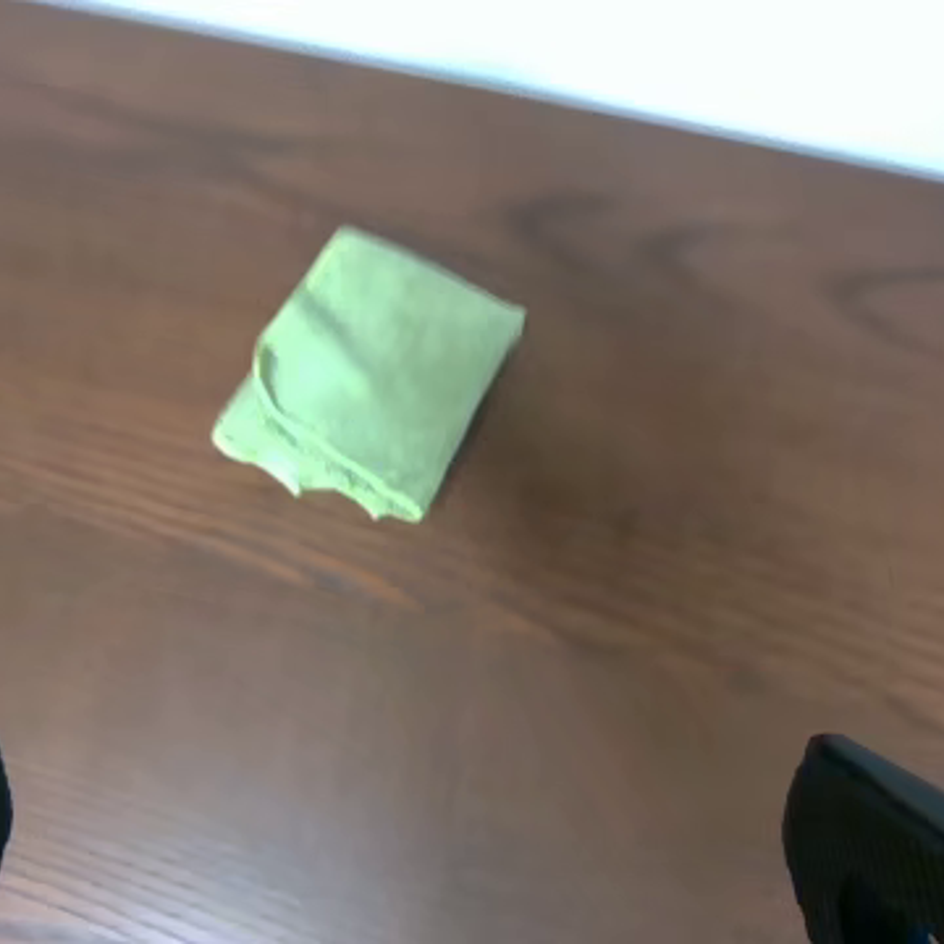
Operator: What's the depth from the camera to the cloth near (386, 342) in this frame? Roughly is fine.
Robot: 45 centimeters
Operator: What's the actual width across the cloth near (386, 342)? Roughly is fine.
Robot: 11 centimeters
